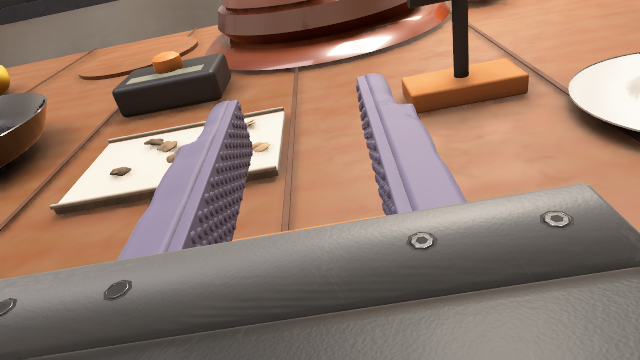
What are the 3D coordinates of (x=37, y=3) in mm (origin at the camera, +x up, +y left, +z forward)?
(707, 1131, 1763)

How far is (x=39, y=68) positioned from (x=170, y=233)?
1231 mm

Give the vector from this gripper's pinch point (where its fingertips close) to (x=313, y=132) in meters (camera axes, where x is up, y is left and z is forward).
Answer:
(0.024, 0.000, 0.291)

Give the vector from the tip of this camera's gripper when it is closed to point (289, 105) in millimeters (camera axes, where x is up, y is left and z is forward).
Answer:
(67, 31, 373)

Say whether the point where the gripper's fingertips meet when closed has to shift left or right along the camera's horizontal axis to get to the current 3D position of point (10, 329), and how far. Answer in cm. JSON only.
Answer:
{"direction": "left", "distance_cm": 4.2}

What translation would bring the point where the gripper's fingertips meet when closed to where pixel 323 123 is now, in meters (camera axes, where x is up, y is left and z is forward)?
(0.036, -0.011, 0.306)

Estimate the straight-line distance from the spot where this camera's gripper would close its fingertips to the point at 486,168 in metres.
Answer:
0.222

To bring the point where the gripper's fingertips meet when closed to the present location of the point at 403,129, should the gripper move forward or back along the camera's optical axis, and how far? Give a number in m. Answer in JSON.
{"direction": "back", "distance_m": 0.057}

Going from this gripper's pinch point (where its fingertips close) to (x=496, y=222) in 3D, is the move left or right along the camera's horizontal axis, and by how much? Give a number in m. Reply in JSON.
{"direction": "right", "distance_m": 0.035}

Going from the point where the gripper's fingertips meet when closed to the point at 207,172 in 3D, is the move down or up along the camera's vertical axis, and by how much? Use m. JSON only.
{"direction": "down", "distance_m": 0.025}

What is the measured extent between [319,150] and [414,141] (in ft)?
1.043

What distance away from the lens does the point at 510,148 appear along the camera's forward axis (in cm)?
37.3

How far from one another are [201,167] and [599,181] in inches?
11.70

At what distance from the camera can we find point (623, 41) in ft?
1.734

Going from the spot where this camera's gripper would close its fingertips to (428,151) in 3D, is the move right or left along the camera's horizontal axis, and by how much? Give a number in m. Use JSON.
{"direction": "right", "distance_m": 0.035}

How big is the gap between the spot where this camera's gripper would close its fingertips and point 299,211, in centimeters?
17.7

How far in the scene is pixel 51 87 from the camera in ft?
2.931

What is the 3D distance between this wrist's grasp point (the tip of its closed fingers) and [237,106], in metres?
0.027

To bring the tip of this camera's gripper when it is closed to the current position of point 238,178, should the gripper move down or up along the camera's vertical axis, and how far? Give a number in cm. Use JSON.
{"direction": "down", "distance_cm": 2.7}

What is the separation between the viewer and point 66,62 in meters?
1.098
